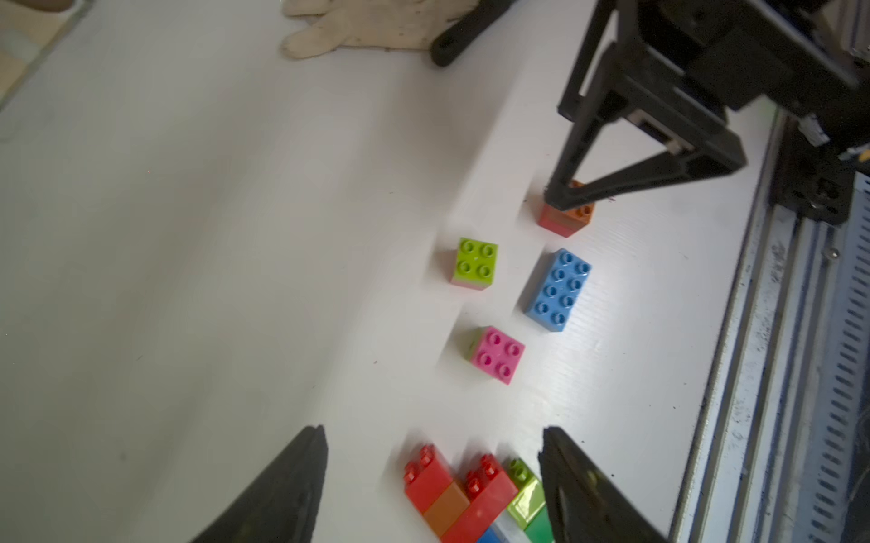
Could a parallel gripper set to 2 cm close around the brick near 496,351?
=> No
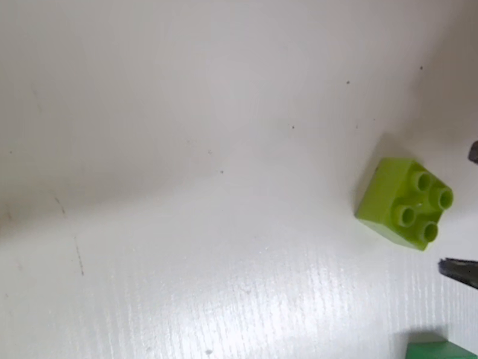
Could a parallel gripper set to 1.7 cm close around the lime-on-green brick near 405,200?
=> No
